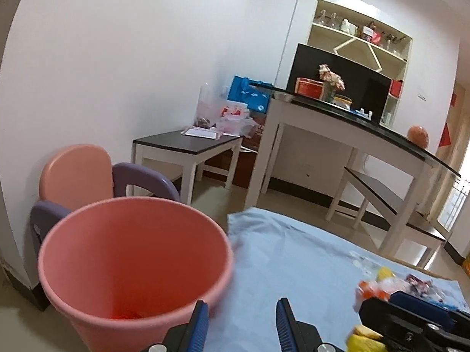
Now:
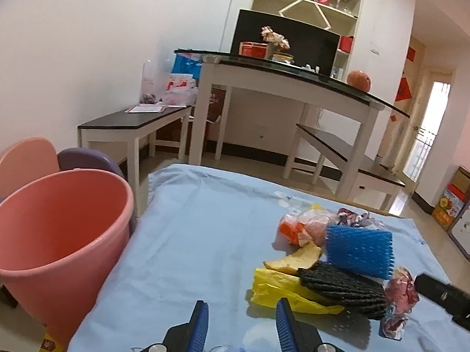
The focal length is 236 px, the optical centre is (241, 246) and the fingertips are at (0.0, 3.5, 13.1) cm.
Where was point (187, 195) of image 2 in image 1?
[273, 247]
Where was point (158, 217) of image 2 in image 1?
[253, 271]
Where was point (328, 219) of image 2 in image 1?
[405, 288]
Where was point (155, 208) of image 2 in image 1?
[249, 259]
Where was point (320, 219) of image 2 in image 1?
[399, 288]
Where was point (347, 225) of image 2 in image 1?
[418, 295]
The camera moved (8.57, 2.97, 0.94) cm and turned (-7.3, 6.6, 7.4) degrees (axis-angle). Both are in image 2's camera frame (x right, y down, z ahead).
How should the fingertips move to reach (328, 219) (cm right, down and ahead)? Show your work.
In image 1: (405, 288)
Lens distortion: too large to triangulate
Depth ≈ 28.1 cm
Right of the camera ≈ 11.0 cm
Down from the camera ≈ -3.4 cm
Offset = (right, down, depth) - fingertips = (11.0, -3.4, 28.1) - (0.0, 3.5, 13.1) = (11.0, -6.9, 15.0) cm
Between the fingers? no
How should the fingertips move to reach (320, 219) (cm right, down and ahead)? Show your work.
In image 1: (399, 288)
Lens distortion: too large to triangulate
Depth ≈ 28.1 cm
Right of the camera ≈ 9.8 cm
Down from the camera ≈ -3.3 cm
Offset = (right, down, depth) - fingertips = (9.8, -3.3, 28.1) - (0.0, 3.5, 13.1) = (9.8, -6.8, 15.0) cm
Between the fingers? no
